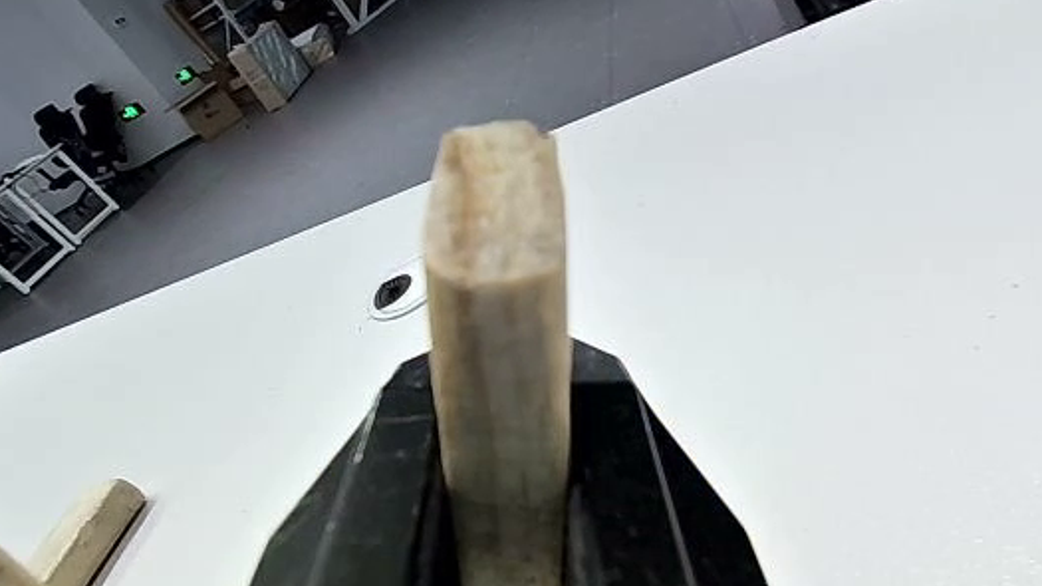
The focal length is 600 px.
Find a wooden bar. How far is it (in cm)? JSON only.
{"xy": [495, 291], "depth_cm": 5.5}
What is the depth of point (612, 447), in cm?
6.6
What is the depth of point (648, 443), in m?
0.07
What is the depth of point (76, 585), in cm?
29.1
